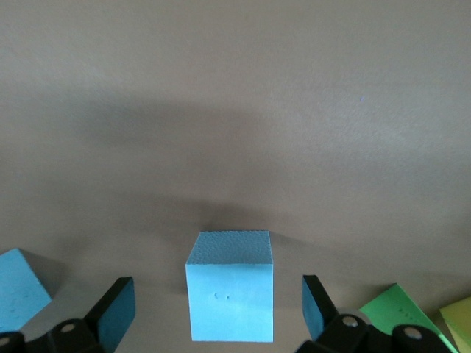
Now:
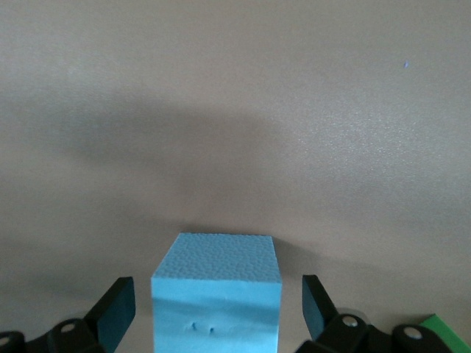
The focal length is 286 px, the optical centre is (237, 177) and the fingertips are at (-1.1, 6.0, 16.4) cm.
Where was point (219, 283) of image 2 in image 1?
[231, 266]
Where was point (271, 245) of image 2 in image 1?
[268, 237]
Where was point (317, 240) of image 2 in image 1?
[304, 231]
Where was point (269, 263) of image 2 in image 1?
[265, 251]
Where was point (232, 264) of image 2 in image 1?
[240, 252]
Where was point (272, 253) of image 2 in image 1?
[268, 243]
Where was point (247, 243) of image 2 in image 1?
[250, 237]
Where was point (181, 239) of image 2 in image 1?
[202, 236]
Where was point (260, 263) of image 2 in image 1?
[259, 251]
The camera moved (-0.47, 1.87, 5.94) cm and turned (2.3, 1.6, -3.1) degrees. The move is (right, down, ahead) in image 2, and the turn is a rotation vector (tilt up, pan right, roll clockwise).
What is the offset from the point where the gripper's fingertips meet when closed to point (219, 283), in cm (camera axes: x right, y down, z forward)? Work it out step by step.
In image 1: (231, 266)
Lens distortion: small
With the camera's turn undone = (231, 266) rotated by (-2.3, -1.6, 3.1) degrees = (218, 278)
Parallax in y = 278 − 283 = -5 px, too small to triangulate
Depth ≈ 12.9 cm
Right of the camera = (x − centre x) × depth ÷ focal length = (219 − 237) × 12.9 ÷ 286 = -0.8 cm
Down from the camera = (y − centre y) × depth ÷ focal length = (283 − 177) × 12.9 ÷ 286 = 4.8 cm
Offset = (right, down, depth) − fingertips = (-0.8, 4.8, 12.9) − (-1.1, 6.0, 16.4) = (0.3, -1.2, -3.5) cm
Between the fingers? maybe
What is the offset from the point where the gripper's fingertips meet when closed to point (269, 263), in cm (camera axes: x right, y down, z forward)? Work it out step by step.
In image 1: (265, 251)
Lens distortion: small
With the camera's turn undone = (265, 251) rotated by (-2.3, -1.6, 3.1) degrees = (253, 264)
Parallax in x = 253 − 269 = -16 px
Pixels from centre = 253 − 237 = 16 px
Depth = (focal length × move right − pixels from centre × move ahead) ÷ parallax = (286 × (-0.47) − 16 × 5.94) ÷ (-16) = (-134.42 − 95.04) ÷ (-16) = -229.46 ÷ (-16) = 14.3 cm
Right of the camera = (x − centre x) × depth ÷ focal length = (269 − 237) × 14.3 ÷ 286 = 1.6 cm
Down from the camera = (y − centre y) × depth ÷ focal length = (263 − 177) × 14.3 ÷ 286 = 4.3 cm
Offset = (right, down, depth) − fingertips = (1.6, 4.3, 14.3) − (-1.1, 6.0, 16.4) = (2.7, -1.7, -2.1) cm
Between the fingers? no
